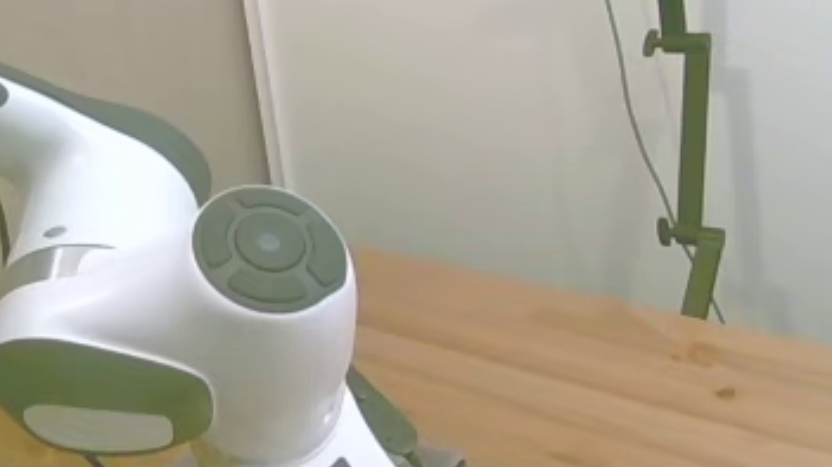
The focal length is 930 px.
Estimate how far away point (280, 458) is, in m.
0.477
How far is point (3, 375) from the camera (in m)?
0.419
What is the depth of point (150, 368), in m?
0.412
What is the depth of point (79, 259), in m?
0.434
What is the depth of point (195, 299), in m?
0.401
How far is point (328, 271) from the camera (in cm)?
41.1
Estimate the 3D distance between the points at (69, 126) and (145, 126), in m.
0.040
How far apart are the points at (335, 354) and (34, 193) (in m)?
0.181
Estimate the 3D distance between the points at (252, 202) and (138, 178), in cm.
8.1
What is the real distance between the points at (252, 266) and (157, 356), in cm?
6.2
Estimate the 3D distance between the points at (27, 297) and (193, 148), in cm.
12.7
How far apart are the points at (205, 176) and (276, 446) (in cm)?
14.8
